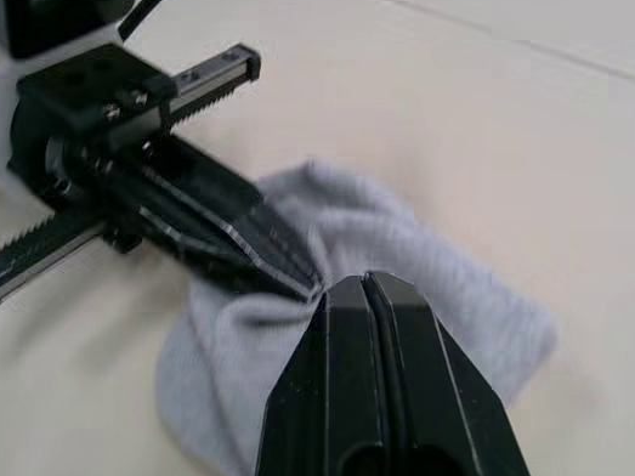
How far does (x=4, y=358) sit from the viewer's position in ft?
0.593

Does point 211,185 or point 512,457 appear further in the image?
point 211,185

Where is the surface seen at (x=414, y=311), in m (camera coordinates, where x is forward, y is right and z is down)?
(0.073, 0.015, 0.011)

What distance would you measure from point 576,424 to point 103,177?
0.503ft

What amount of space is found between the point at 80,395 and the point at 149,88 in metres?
0.105

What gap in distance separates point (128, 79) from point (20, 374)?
0.113m

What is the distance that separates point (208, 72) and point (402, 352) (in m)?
0.139

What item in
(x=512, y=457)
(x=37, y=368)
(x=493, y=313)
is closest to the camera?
(x=512, y=457)

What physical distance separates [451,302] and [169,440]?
3.68 inches

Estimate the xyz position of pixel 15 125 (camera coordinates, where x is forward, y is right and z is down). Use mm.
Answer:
(152, -95, -35)

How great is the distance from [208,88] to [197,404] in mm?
107

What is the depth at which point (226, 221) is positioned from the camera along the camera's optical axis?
0.486 feet

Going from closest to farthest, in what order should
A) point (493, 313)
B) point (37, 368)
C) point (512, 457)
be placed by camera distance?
point (512, 457)
point (493, 313)
point (37, 368)

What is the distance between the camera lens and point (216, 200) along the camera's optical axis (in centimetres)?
15.4

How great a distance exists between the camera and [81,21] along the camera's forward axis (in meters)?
0.148

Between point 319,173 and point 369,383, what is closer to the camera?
point 369,383

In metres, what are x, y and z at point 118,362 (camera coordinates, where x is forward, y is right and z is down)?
(0.168, -0.070, 0.044)

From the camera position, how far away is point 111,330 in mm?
179

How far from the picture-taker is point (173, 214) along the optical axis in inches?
5.97

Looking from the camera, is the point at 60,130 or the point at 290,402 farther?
the point at 60,130

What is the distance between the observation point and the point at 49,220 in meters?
0.155

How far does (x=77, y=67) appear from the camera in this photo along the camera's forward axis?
15.2cm

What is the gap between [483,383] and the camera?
0.064 m
